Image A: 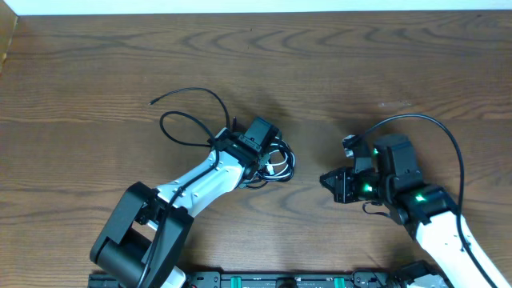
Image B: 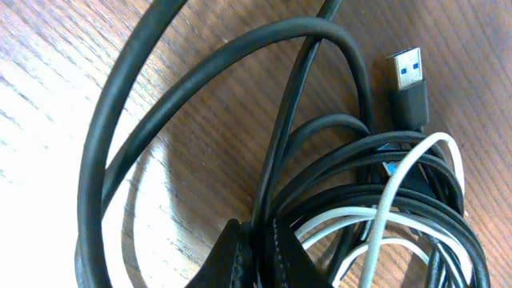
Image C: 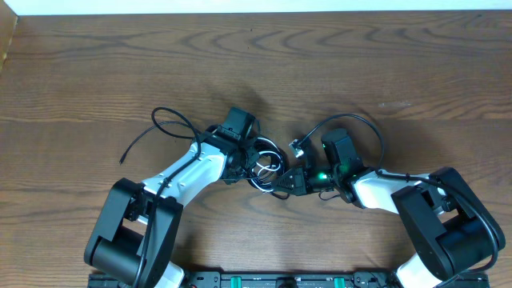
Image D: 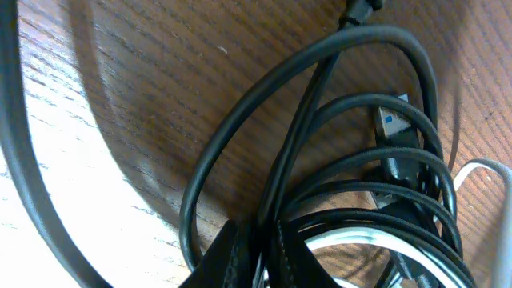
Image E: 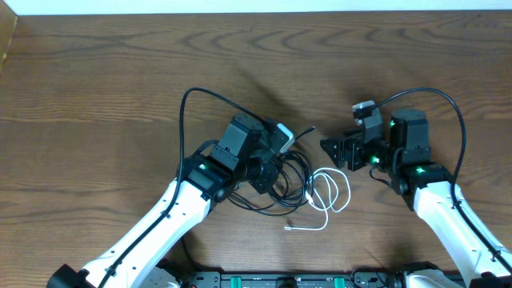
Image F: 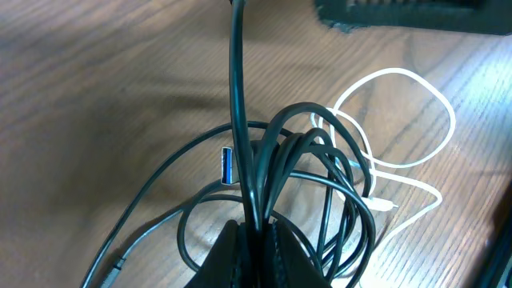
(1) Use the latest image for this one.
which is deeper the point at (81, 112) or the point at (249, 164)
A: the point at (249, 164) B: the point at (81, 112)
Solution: B
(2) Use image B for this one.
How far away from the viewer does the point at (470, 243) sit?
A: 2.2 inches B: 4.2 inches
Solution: B
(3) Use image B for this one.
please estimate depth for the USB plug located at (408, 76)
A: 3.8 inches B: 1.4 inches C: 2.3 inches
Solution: A
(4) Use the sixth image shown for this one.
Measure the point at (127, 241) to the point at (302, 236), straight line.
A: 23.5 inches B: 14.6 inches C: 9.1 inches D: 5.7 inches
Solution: D
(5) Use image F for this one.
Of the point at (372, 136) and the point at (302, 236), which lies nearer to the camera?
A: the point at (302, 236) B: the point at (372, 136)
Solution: A
